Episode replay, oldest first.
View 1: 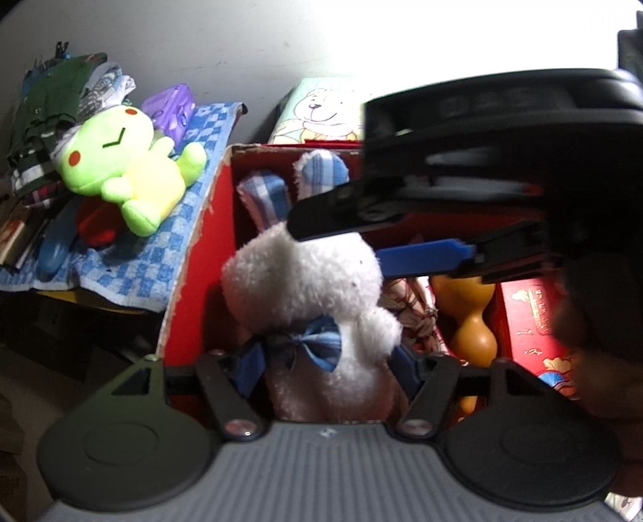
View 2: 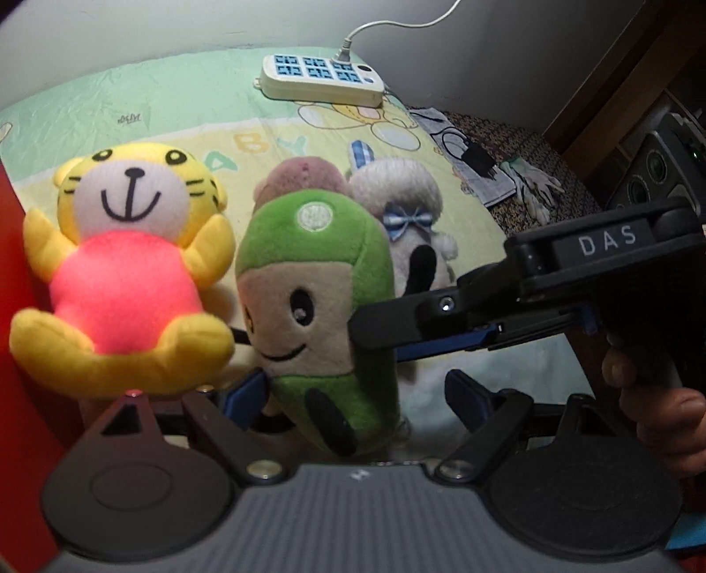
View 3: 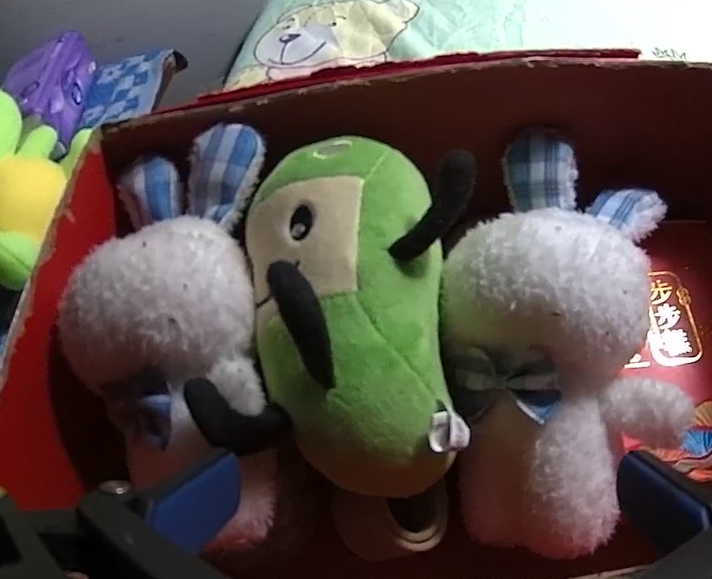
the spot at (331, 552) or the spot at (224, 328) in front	the spot at (224, 328)
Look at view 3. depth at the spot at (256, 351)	19 centimeters
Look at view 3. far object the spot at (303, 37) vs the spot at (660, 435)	the spot at (303, 37)
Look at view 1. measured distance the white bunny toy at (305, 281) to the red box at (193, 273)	6 centimeters
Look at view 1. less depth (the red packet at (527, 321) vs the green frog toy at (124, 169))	the red packet
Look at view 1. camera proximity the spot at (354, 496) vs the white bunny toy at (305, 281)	the spot at (354, 496)
